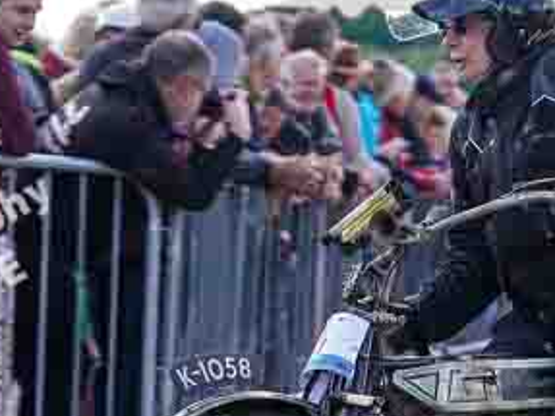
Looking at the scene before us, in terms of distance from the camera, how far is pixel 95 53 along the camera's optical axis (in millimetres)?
9726

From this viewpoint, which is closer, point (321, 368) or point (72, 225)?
point (321, 368)

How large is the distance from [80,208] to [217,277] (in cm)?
84

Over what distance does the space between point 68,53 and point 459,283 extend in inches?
226

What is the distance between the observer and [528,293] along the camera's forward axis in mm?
5957

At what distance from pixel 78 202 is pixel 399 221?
3470mm

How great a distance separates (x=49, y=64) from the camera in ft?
38.5

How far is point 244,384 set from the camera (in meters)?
5.66

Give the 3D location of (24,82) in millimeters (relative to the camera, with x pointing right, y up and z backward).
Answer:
(-970, 480, -9436)

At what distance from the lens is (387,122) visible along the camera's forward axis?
14.6m

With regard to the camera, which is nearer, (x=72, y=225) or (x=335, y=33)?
(x=72, y=225)

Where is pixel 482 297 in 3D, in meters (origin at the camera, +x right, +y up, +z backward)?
(0.51, -0.22, -6.04)

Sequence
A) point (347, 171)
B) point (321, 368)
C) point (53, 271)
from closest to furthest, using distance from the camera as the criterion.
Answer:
point (321, 368) < point (53, 271) < point (347, 171)

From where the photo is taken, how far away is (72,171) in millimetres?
8751

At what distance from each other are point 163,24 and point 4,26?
3.10 feet

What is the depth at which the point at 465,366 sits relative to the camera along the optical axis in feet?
18.5

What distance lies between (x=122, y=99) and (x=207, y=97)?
50cm

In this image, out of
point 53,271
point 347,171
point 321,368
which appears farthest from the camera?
point 347,171

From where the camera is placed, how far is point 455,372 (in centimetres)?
562

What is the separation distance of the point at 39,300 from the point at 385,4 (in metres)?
2.93

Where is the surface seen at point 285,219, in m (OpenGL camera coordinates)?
(0.03, -0.05, -10.27)

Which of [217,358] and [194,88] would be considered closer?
[217,358]

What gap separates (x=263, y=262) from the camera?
32.9ft
